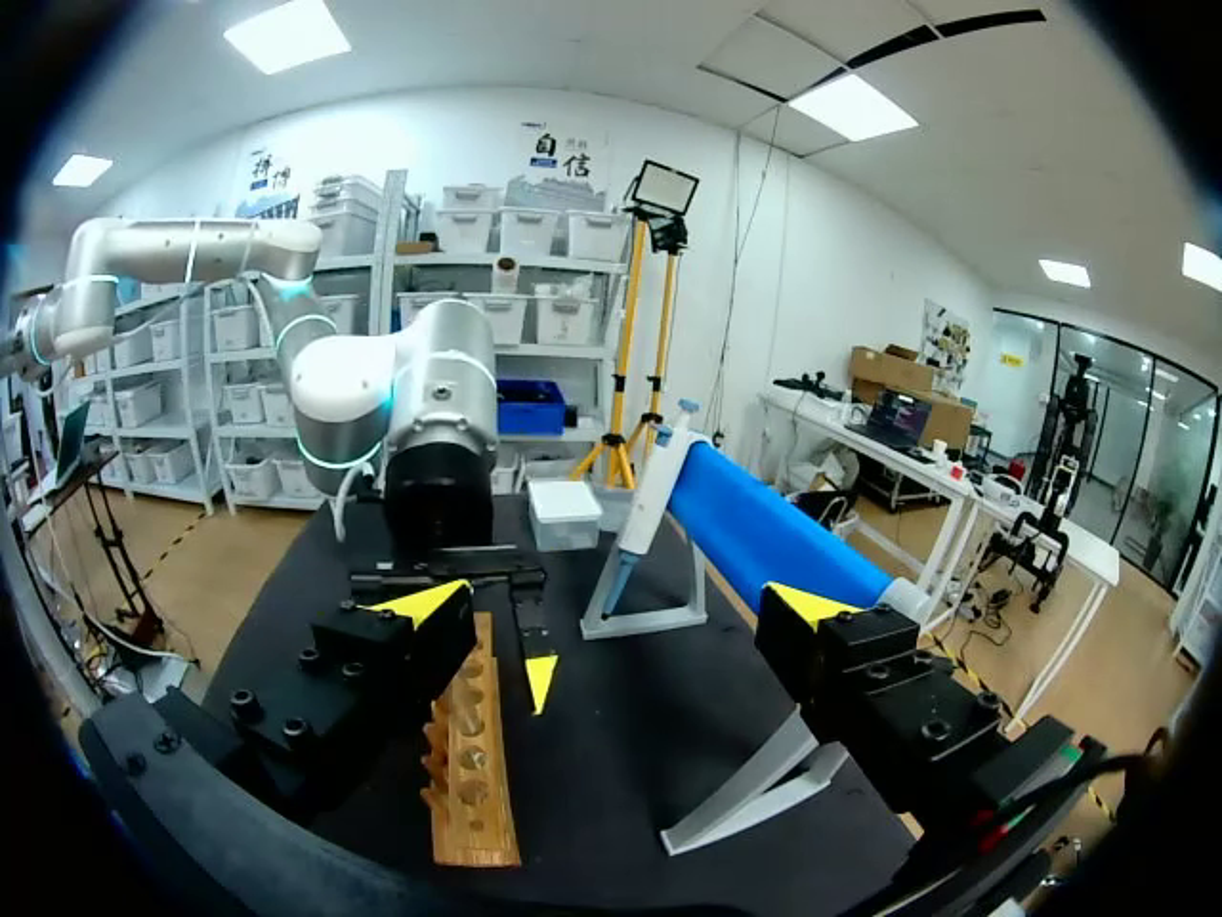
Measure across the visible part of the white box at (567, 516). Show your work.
Real size ≈ 10.7 cm
Edges: (531, 516), (600, 516)
Size in pixels = 600 − 531 = 69 px
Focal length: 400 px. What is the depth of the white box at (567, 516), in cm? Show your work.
Distance = focal length × real size / size in pixels = 400 × 10.7 / 69 = 62.0 cm
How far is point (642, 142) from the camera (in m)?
2.02
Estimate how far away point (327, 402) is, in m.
0.28
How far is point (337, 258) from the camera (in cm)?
139.3
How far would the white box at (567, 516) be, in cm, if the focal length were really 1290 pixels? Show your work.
Distance = focal length × real size / size in pixels = 1290 × 10.7 / 69 = 200.0 cm
